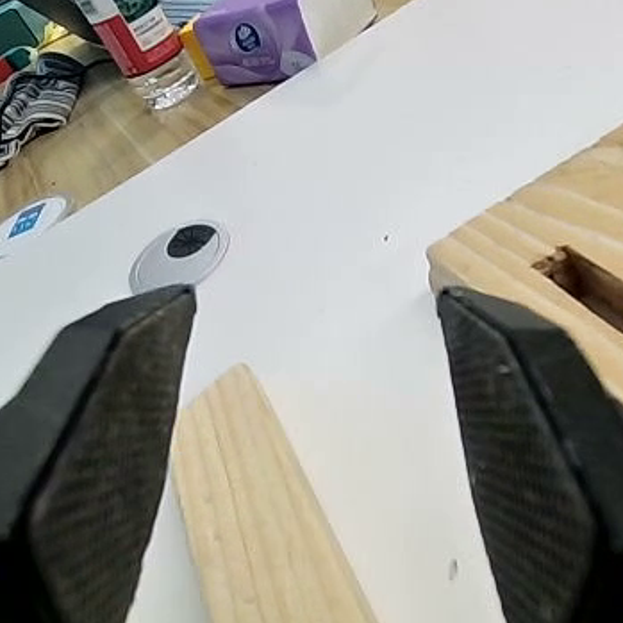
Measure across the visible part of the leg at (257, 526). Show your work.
Actual span ~ 3.8 cm
Opposite edges: (194, 558), (317, 498)
Apparent span = sqrt((317 - 194)**2 + (558 - 498)**2) = 137 px
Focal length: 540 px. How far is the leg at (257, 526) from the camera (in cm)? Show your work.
Distance from the camera = focal length * actual span / apparent span = 540 * 3.8 / 137 = 15.0 cm
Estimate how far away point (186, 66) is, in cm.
51.0
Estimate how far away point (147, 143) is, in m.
0.452
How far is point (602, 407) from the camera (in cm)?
6.3
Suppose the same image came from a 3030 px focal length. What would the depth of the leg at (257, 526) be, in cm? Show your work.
Distance from the camera = focal length * actual span / apparent span = 3030 * 3.8 / 137 = 84.0 cm
